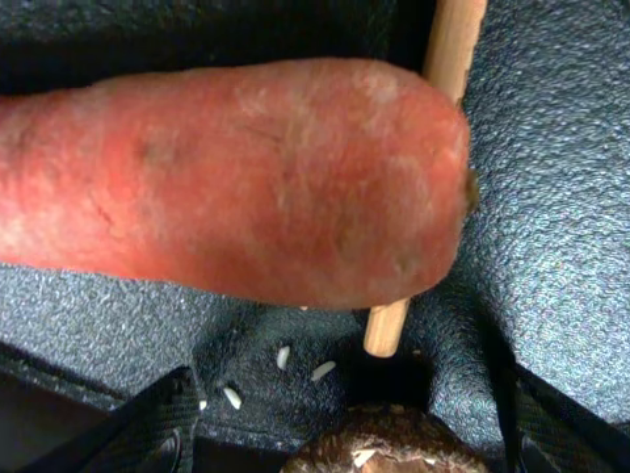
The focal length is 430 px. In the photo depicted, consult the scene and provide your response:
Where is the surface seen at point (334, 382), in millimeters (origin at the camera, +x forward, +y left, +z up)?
(99, -5, -34)

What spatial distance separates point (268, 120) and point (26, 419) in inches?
4.12

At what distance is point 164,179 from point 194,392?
64mm

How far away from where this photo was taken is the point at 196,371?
102 mm

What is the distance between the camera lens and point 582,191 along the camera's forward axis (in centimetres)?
7.3

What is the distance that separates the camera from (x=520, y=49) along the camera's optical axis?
0.213 ft

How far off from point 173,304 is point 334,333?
35 mm

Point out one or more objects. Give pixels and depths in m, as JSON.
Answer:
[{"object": "wooden chopstick", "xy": [457, 47], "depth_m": 0.063}, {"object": "orange carrot", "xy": [193, 171], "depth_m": 0.051}]

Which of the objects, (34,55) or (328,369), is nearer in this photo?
(34,55)

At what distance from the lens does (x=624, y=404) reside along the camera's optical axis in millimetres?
94

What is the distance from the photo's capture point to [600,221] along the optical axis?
75mm

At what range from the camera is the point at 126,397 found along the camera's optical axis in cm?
10.8

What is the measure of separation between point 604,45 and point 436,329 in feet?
0.197

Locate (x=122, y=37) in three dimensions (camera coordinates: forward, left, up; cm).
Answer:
(7.1, 3.1, 3.2)

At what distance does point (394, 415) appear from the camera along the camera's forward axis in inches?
3.49

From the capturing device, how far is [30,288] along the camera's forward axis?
0.095 m

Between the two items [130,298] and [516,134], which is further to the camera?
[130,298]

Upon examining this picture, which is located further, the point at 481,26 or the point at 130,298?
the point at 130,298
